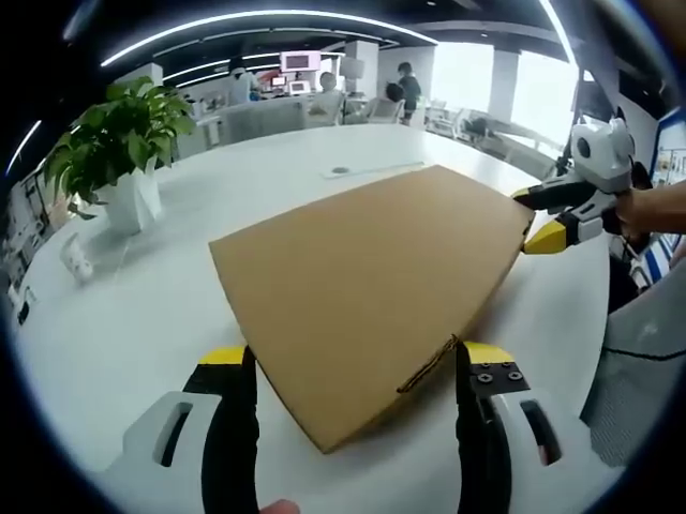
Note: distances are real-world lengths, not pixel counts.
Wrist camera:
the spot at (177, 267)–the spot at (192, 310) distance ... 93 millimeters
farther from viewpoint the spot at (282, 209) vs the spot at (444, 81) ... The spot at (444, 81)
the spot at (431, 115) camera depth ... 3754 millimeters
